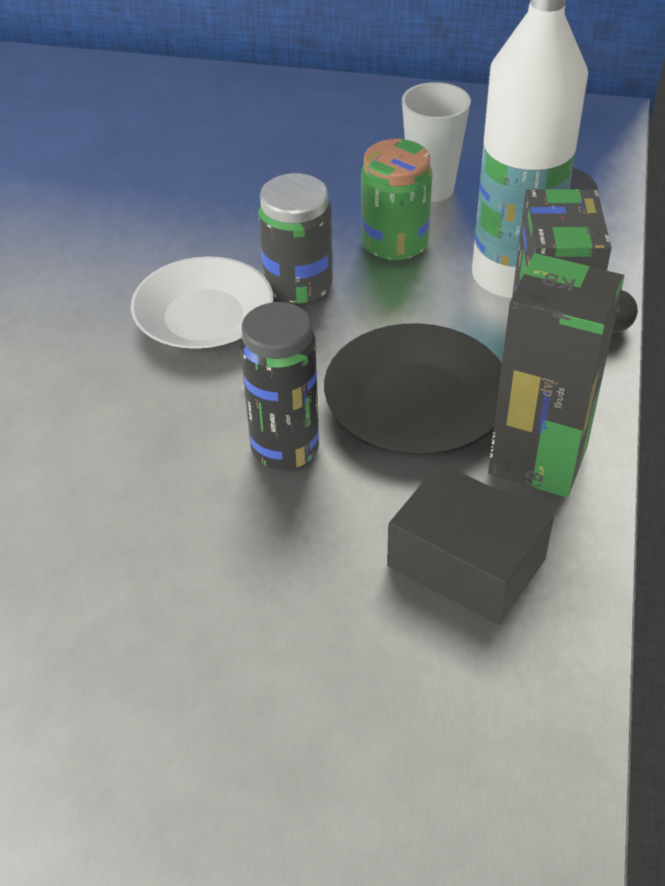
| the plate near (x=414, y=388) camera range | 108.9 centimeters |
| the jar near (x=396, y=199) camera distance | 116.5 centimeters |
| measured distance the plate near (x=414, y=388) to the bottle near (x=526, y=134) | 25.4 centimeters |
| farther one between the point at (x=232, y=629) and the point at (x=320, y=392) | the point at (x=320, y=392) |
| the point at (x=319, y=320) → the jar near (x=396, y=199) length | 14.6 centimeters |
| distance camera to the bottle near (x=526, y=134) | 104.5 centimeters |
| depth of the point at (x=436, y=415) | 106.3 centimeters |
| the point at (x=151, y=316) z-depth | 115.5 centimeters |
